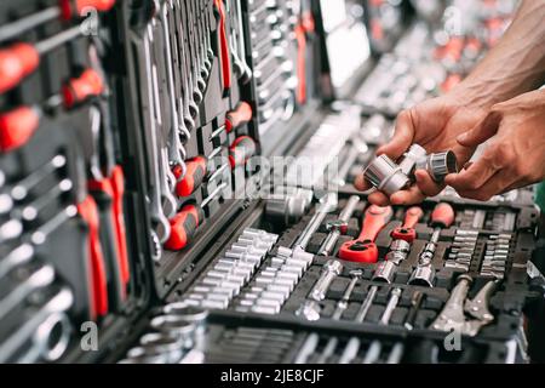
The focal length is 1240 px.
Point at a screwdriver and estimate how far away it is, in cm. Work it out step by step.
Location: (189, 222)
Edge pixels: (167, 249), (222, 183)
Size in the image = sqrt((222 - 167)^2 + (249 - 183)^2) = 86 px
Actual size ≈ 8.9 cm
Distance from the camera = focal length * actual size / size in the image = 1240 * 8.9 / 86 = 128.3 cm
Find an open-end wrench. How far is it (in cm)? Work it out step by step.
Location: (154, 153)
Edge pixels: (147, 34), (161, 243)
Size in the image = sqrt((161 - 147)^2 + (243 - 34)^2) = 209 px
Actual size ≈ 21.0 cm
Distance from the camera = focal length * actual size / size in the image = 1240 * 21.0 / 209 = 124.6 cm
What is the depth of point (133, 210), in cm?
118.1
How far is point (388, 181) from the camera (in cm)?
135.4
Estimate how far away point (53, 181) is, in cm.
107.8
